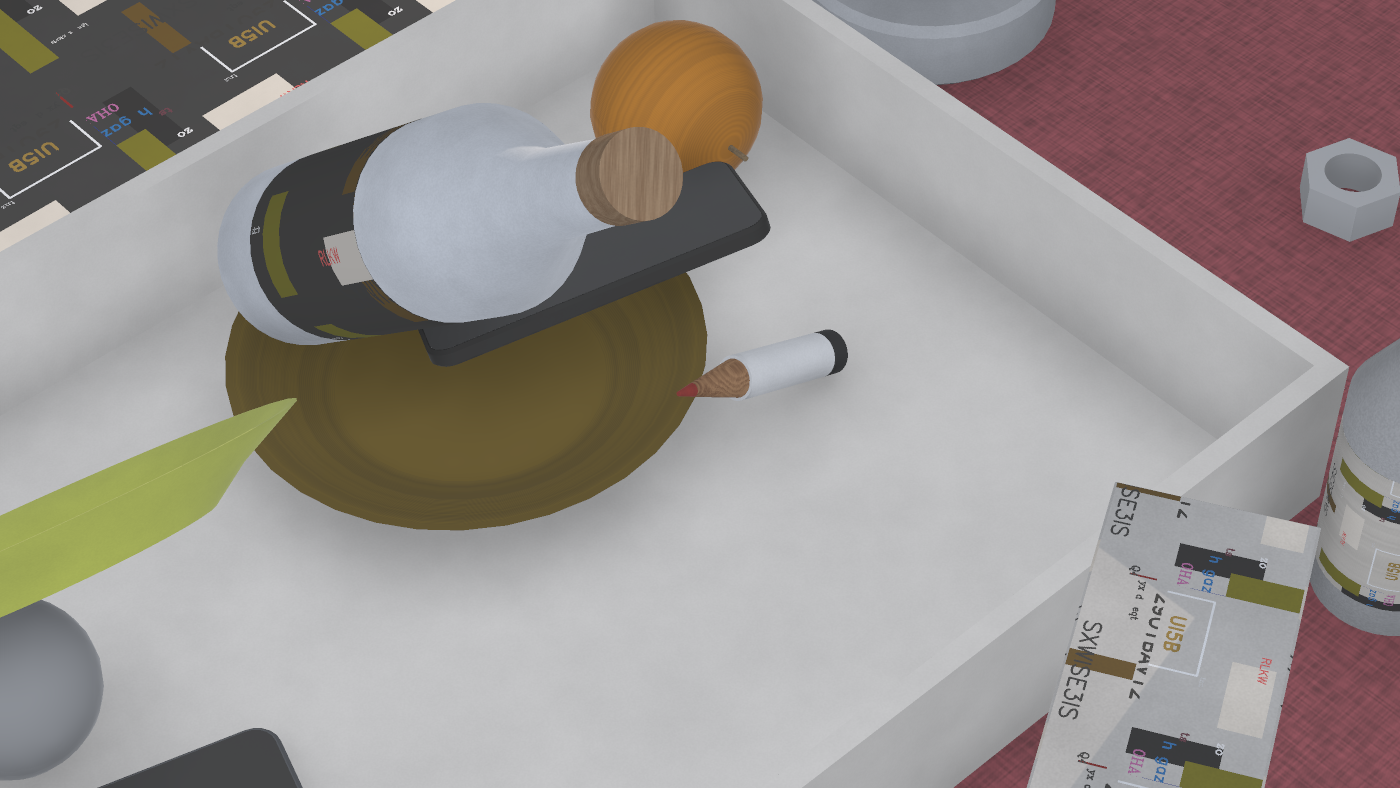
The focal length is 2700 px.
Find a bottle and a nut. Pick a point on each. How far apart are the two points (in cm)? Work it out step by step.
Bottle: pixel (432, 223), depth ~ 92.7 cm
Nut: pixel (1354, 174), depth ~ 118.1 cm
Offset in the image plane ~ 38.0 cm
Depth offset = 118.1 - 92.7 = 25.4 cm
Total distance = sqrt(offset in the image plane**2 + depth offset**2) = sqrt(38.0**2 + 25.4**2) = 45.7 cm
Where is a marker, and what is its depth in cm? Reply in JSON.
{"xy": [772, 367], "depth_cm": 107.2}
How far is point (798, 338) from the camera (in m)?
1.095
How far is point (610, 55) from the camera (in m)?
1.160
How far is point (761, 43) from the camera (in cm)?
119.7
